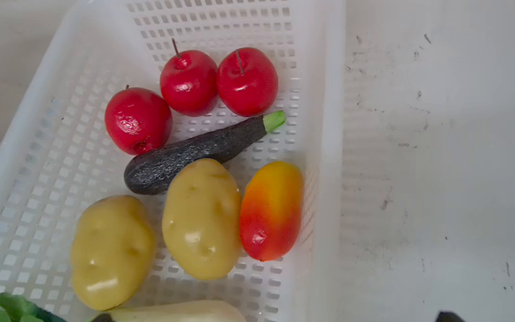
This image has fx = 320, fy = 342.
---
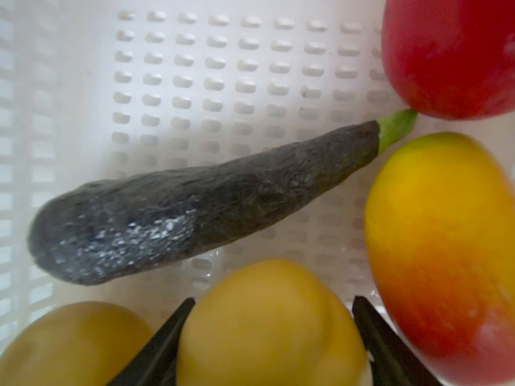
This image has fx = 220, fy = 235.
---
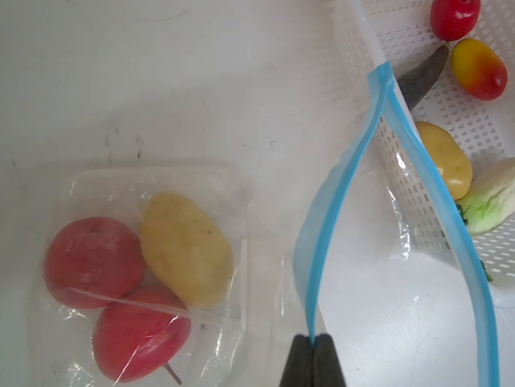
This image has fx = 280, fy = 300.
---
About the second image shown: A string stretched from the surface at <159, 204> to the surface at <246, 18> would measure 91 mm.
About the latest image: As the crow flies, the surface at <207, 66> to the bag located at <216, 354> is 269 mm.
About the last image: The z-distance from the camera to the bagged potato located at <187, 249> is 232 mm.
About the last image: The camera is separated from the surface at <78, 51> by 315 mm.
